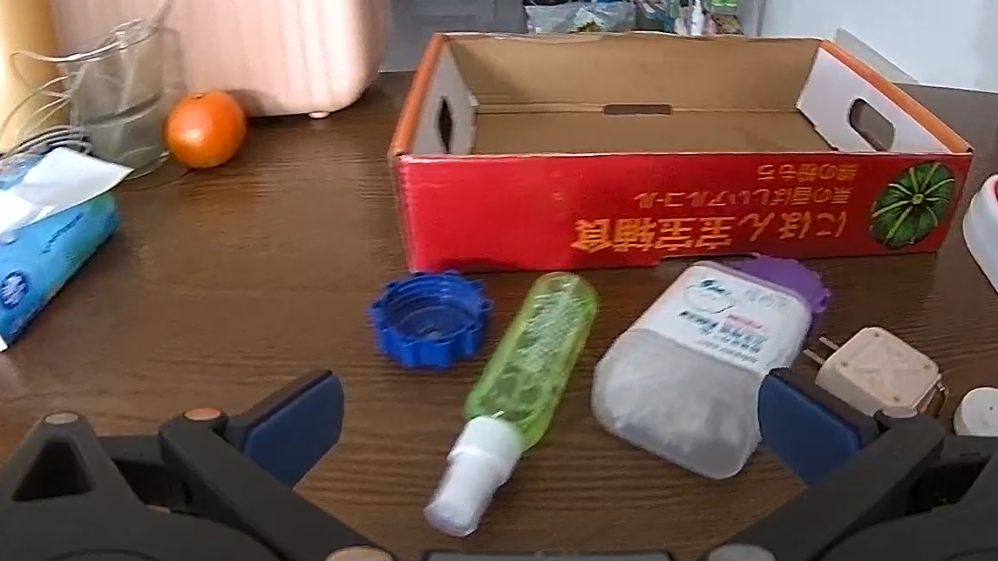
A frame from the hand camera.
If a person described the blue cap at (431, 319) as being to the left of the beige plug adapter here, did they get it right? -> yes
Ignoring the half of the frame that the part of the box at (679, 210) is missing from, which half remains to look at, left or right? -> right
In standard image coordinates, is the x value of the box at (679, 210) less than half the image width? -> no
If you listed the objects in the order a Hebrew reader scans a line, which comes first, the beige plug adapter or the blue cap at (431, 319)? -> the beige plug adapter
